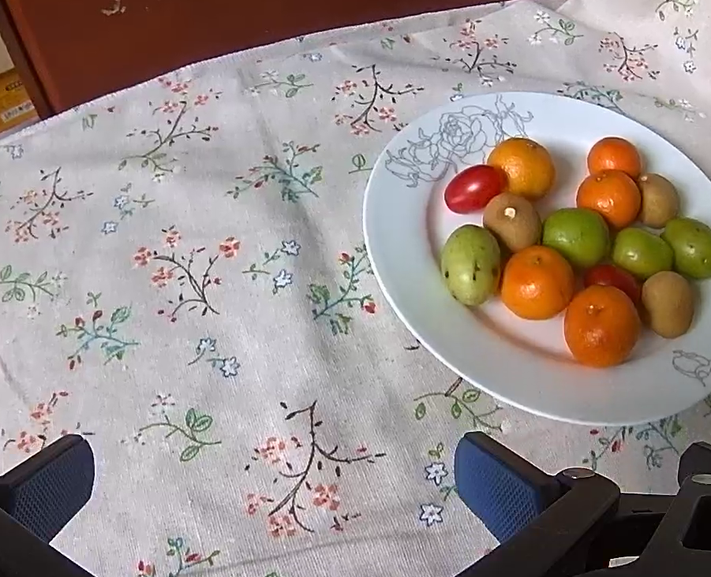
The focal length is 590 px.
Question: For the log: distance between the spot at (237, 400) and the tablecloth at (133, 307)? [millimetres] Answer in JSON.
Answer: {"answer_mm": 72}

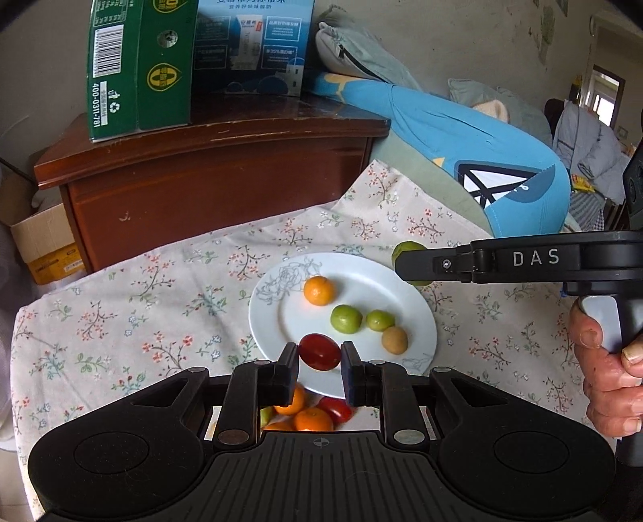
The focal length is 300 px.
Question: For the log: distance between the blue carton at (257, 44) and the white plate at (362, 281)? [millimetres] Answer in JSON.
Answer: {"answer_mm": 461}

